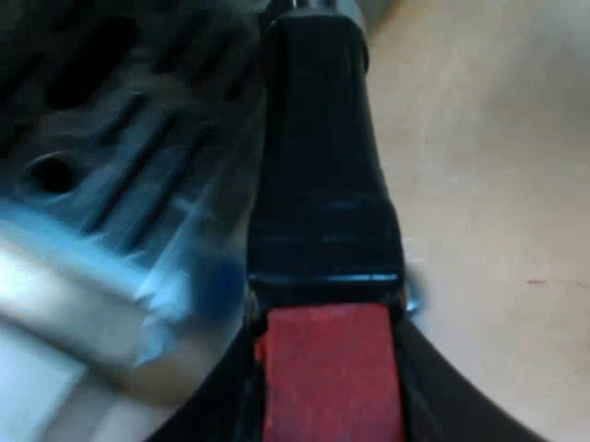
Query: Find the distance between the drip tray @ (119, 138) and the camera. [millimetres] Return JSON.
Result: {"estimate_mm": 219}
Query: Between pixel (136, 118) and pixel (108, 311), what's closest to the camera? Return JSON.
Result: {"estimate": "pixel (108, 311)"}
Query: Say the depth of the holder @ (318, 157). [millimetres] Return JSON.
Result: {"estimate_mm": 107}
